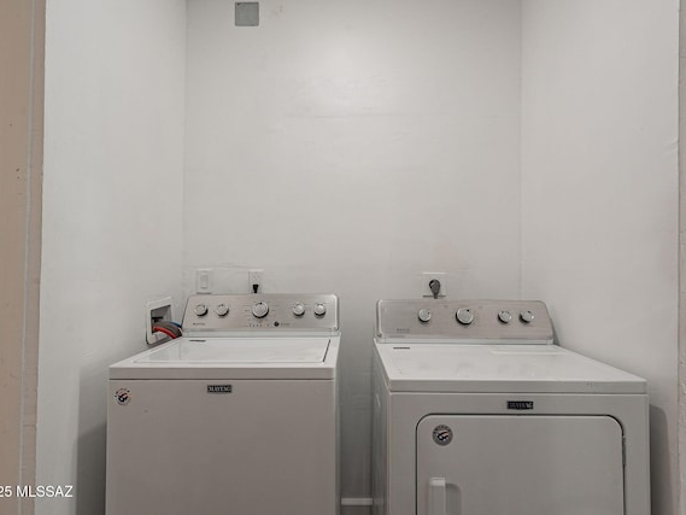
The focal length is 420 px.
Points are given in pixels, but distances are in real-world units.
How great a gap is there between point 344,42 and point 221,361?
5.26 ft

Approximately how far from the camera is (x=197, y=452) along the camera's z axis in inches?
45.1

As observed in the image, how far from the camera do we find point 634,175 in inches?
46.9

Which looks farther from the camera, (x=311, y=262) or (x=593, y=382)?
(x=311, y=262)

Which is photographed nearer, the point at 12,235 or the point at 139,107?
the point at 12,235

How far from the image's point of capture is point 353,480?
194 cm

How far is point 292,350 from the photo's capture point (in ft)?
4.67

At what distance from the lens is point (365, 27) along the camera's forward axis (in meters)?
2.04

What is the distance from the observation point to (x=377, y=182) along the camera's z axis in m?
2.02

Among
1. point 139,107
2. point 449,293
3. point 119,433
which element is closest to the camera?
point 119,433

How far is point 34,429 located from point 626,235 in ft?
5.37

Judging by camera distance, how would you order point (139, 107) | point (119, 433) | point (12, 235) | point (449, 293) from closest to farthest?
point (12, 235)
point (119, 433)
point (139, 107)
point (449, 293)

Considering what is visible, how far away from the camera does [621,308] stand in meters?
1.25

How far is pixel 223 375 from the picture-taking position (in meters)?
1.16

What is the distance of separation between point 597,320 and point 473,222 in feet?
2.50

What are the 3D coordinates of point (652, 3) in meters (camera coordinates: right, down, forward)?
(0.84, -0.69, 1.12)

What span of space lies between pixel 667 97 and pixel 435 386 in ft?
3.12

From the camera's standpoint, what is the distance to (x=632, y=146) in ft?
3.95

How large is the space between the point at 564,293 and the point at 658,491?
28.1 inches

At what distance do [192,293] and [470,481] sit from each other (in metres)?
1.48

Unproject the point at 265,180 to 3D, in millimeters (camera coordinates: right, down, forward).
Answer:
(-371, -372, 2045)

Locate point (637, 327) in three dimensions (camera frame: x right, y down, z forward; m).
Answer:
(0.83, 0.20, 1.17)

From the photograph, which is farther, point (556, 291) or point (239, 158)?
point (239, 158)
